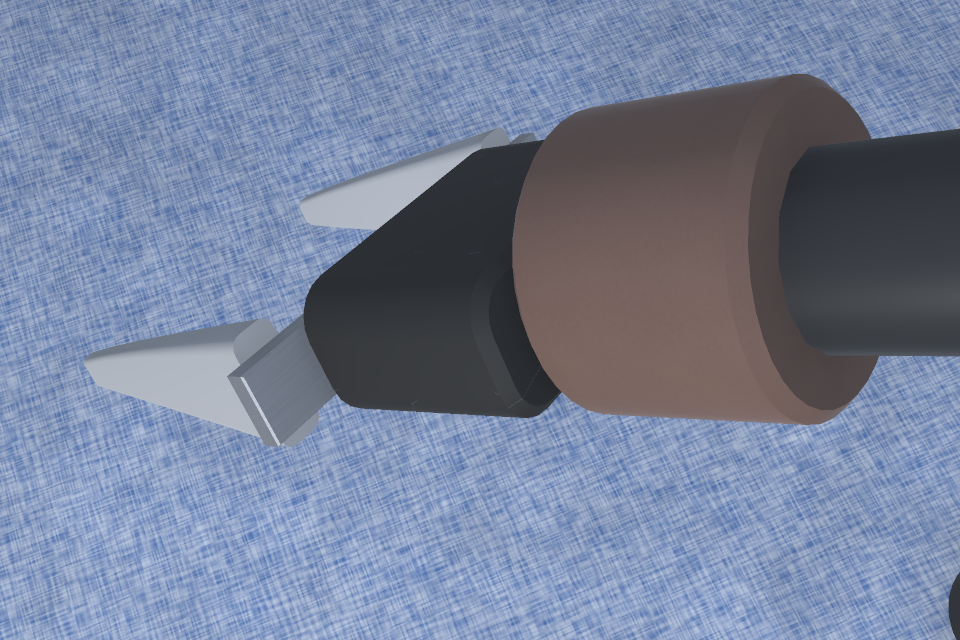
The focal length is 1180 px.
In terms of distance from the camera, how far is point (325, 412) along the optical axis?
672 mm

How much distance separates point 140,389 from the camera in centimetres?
32.3

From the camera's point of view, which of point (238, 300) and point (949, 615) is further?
point (238, 300)

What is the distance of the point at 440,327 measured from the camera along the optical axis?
0.808 feet

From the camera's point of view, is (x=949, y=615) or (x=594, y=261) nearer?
(x=594, y=261)

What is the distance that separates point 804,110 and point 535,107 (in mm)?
539

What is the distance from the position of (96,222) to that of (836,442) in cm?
45.8

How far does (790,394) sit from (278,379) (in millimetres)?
118

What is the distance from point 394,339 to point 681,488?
0.43 meters

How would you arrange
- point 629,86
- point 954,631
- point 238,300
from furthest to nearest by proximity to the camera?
point 629,86
point 238,300
point 954,631

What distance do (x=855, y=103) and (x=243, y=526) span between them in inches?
18.28

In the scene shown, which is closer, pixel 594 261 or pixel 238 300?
pixel 594 261

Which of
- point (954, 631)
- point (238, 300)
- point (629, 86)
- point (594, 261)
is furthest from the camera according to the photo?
point (629, 86)

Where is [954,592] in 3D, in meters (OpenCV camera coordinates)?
(0.252, 0.145, 0.624)

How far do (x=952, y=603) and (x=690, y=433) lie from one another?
0.534 feet

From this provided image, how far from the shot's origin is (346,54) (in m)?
0.77

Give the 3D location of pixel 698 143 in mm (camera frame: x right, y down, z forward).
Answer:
(41, -33, 219)

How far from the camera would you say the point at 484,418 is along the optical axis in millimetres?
671

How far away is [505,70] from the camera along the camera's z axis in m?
0.77

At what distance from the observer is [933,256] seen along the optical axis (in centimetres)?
19.8

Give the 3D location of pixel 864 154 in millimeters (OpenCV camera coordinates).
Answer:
(70, -30, 214)

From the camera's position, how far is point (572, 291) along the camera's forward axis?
0.763ft

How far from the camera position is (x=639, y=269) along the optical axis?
8.71 inches
